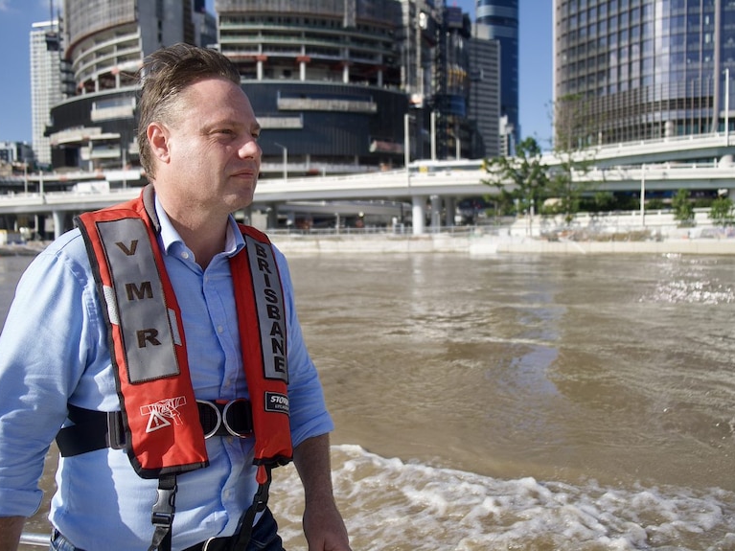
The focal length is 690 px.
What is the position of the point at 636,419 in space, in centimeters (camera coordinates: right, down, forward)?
(266, 142, 690)

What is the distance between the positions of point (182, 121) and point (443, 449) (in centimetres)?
459

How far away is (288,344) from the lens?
2353mm

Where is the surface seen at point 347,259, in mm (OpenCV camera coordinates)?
(-1359, -1095, 46451)

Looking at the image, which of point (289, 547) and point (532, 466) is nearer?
point (289, 547)

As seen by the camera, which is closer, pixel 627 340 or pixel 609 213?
pixel 627 340

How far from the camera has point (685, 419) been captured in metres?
6.86

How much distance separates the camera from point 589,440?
20.3 ft

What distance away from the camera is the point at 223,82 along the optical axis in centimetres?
205

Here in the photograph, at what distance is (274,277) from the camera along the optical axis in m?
2.25

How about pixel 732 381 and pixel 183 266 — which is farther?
pixel 732 381

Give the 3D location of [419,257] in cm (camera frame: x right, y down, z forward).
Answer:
(345, -122, 4623)

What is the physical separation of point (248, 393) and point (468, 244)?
48.8 metres

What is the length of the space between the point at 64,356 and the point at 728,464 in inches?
213

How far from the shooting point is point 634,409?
23.8 ft

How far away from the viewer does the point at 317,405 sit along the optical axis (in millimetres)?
2376

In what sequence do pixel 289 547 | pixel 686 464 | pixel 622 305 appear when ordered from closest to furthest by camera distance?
pixel 289 547, pixel 686 464, pixel 622 305

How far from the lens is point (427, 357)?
10574mm

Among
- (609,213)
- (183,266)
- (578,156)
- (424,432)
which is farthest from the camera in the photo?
(578,156)

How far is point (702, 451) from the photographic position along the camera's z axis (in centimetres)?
585

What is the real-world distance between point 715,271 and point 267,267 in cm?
2952

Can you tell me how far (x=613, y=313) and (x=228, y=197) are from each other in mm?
15030

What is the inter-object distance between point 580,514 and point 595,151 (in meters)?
66.5
